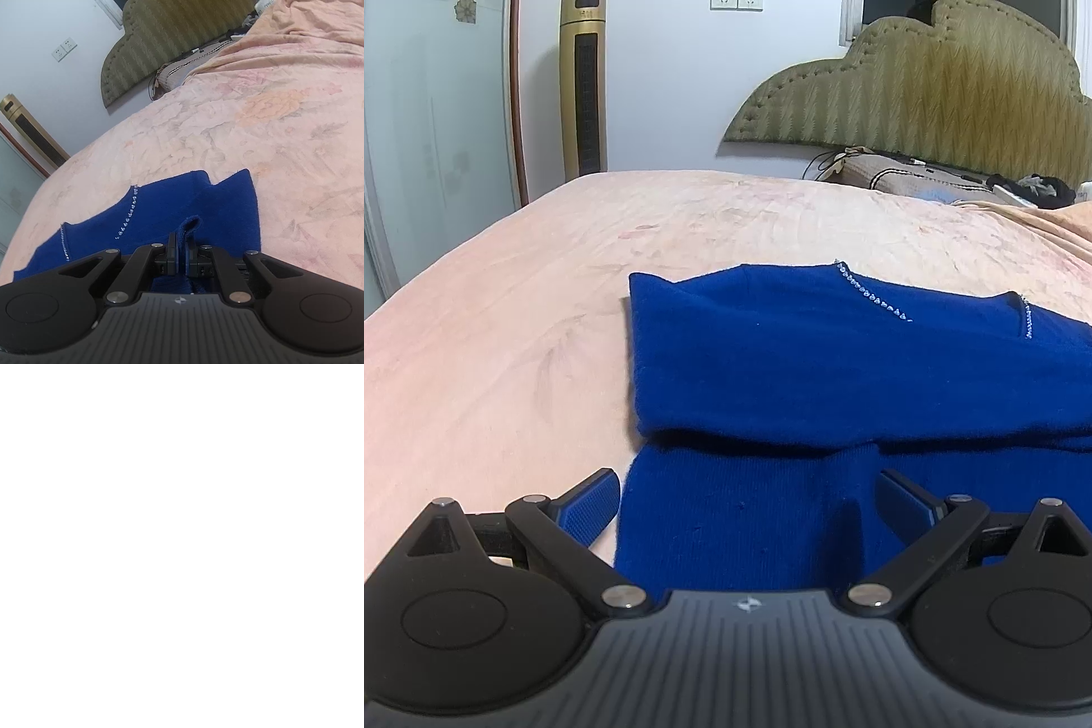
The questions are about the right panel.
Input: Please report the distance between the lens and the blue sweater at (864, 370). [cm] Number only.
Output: 22.9
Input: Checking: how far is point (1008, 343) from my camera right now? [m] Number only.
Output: 0.270
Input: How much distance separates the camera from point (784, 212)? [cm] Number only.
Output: 50.6
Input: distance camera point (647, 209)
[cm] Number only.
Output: 49.4
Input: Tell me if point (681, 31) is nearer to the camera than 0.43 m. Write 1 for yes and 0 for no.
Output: 0
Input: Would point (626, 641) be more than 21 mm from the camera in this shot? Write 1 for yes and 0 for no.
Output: 1
